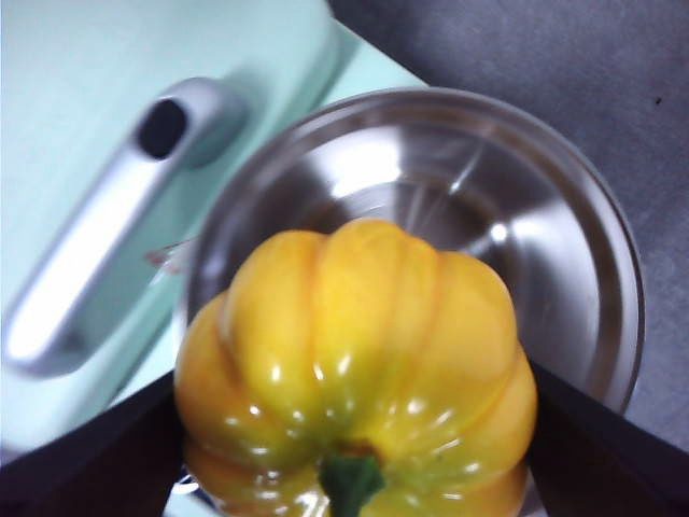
Query: How far does the camera sit from the spot at x=489, y=330? Tell me briefly.
Result: Somewhere near 3.5 inches.
Query: If I'm looking through this camera, how far away is the spot at x=159, y=175? Tell me briefly.
Result: Approximately 7.0 inches.
Query: Looking at this photo, what's the depth of the spot at x=32, y=186? Tell me briefly.
Result: About 8.4 inches.
